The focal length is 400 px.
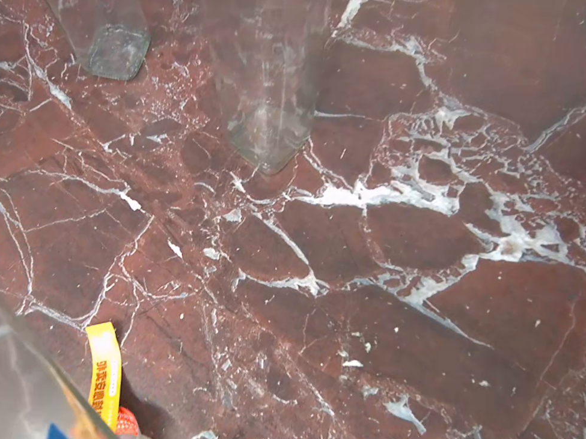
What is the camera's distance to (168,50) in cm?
35.9

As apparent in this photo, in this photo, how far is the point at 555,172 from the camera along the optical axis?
1.078ft

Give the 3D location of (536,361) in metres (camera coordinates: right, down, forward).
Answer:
(0.146, 0.083, 0.280)

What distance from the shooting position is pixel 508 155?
13.04 inches

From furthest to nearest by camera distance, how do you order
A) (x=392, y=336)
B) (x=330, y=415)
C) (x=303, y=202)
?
(x=303, y=202)
(x=392, y=336)
(x=330, y=415)

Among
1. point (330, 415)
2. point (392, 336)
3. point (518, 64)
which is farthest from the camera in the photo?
point (518, 64)

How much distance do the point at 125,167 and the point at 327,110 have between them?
0.553 feet

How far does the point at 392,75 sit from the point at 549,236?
0.512 feet

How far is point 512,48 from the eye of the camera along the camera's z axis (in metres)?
0.367

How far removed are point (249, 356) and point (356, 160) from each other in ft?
0.519

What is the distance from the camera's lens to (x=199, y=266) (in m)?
0.289

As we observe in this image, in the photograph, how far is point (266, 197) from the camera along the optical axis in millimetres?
312

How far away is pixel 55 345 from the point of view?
0.860 ft

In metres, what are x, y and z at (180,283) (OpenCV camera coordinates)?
(-0.083, 0.044, 0.284)

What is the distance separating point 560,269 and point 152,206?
283 mm

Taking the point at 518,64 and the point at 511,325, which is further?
the point at 518,64

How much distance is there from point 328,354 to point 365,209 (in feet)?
0.334

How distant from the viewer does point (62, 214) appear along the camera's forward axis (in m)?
0.298

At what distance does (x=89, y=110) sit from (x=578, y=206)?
0.376 meters

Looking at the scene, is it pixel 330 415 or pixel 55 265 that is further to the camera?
pixel 55 265

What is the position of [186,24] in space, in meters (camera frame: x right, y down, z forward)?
(-0.100, -0.166, 0.370)

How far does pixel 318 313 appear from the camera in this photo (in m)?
0.282

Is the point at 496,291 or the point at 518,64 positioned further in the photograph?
the point at 518,64
